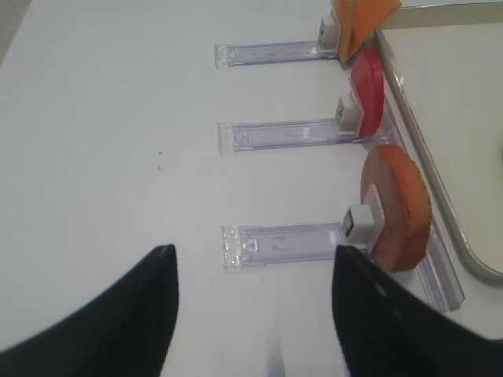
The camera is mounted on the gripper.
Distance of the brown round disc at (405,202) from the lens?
The brown round disc at (405,202) sits about 25.2 cm away.
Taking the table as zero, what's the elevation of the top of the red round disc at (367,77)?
It reaches 7.8 cm.
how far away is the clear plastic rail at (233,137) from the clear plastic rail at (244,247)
Roughly 12.7 cm in a straight line.
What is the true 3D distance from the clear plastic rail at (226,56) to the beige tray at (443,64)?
It comes to 26.7 cm.
